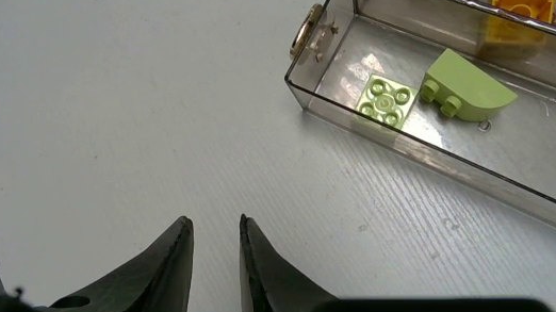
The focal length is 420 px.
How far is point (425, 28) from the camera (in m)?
0.279
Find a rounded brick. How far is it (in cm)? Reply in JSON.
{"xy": [468, 87], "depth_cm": 24.0}
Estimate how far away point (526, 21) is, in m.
0.213
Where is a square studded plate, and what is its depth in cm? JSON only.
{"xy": [386, 100], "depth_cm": 26.6}
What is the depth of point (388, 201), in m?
0.277
